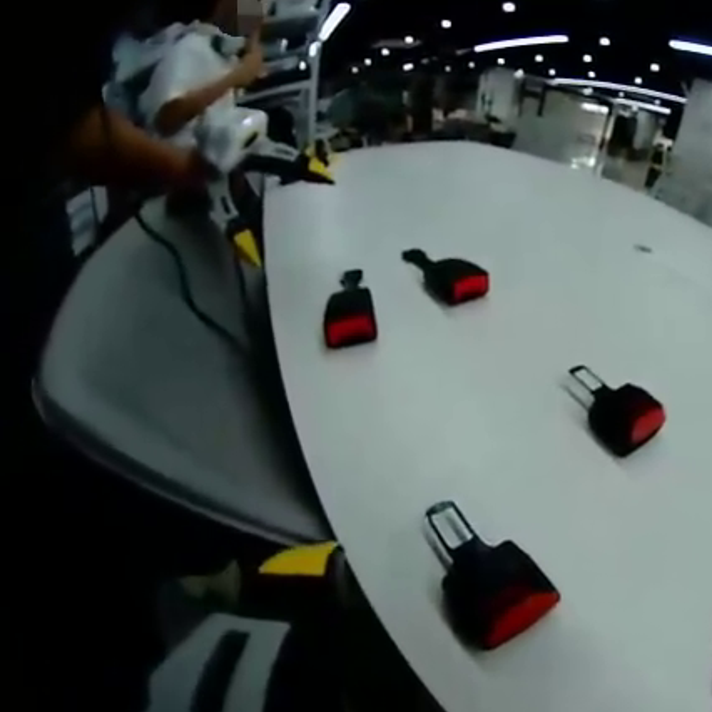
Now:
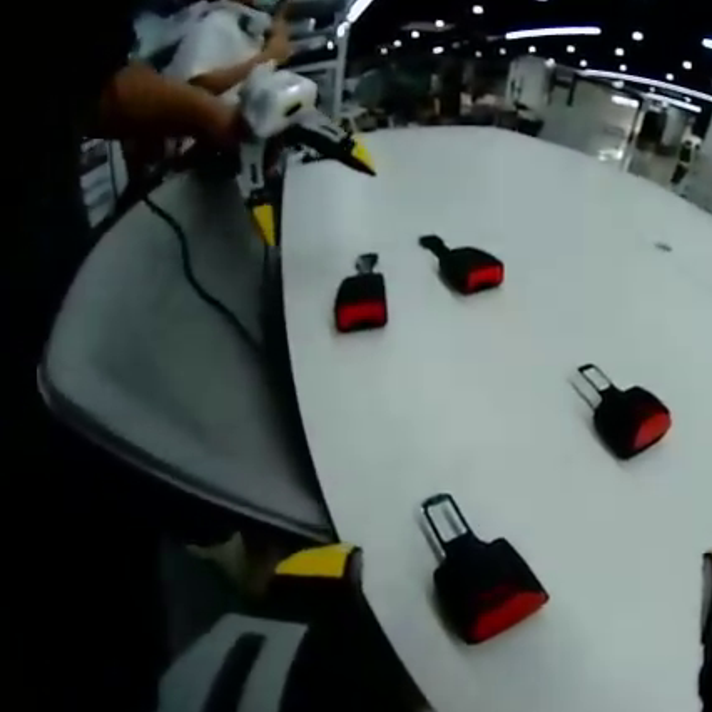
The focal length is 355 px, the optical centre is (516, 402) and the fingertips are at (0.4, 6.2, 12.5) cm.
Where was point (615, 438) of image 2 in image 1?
[611, 436]
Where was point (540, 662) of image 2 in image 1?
[555, 665]
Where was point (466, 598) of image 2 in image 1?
[476, 604]
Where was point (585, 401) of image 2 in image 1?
[579, 403]
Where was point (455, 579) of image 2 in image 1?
[464, 585]
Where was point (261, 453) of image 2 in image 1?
[258, 470]
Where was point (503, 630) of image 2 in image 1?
[517, 634]
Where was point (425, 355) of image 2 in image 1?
[417, 366]
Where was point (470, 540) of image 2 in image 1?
[476, 545]
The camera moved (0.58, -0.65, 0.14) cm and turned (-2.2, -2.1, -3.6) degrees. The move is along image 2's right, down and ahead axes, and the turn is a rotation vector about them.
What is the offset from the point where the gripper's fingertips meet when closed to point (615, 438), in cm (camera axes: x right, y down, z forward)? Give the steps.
In image 1: (611, 436)
Lens distortion: small
With the camera's turn undone = (611, 436) rotated by (2.2, 2.1, 3.6) degrees = (623, 429)
Shift in y = 429 - 438 = -9 px, too small to triangulate
Depth by eye ≈ 25.4 cm
Right of the camera ≈ 7.3 cm
Down from the camera ≈ 2.7 cm
From the fingertips = (right, down, depth) - fingertips = (7.3, 2.7, 25.4) - (0.4, 6.2, 12.5) = (6.9, -3.5, 12.9) cm
Is that point where the fingertips would close? no
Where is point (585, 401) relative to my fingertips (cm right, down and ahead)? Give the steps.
In image 1: (579, 403)
Lens distortion: small
With the camera's turn undone = (579, 403) rotated by (2.2, 2.1, 3.6) degrees = (593, 394)
Shift in x = 593 - 585 = 8 px, too small to triangulate
Depth by eye ≈ 28.9 cm
Right of the camera = (x - centre x) · depth / focal length = (585 - 516) · 28.9 / 355 = 5.6 cm
Down from the camera = (y - centre y) · depth / focal length = (401 - 402) · 28.9 / 355 = -0.1 cm
From the fingertips = (right, down, depth) - fingertips = (5.6, -0.1, 28.9) - (0.4, 6.2, 12.5) = (5.2, -6.3, 16.4) cm
Is that point where the fingertips would close? no
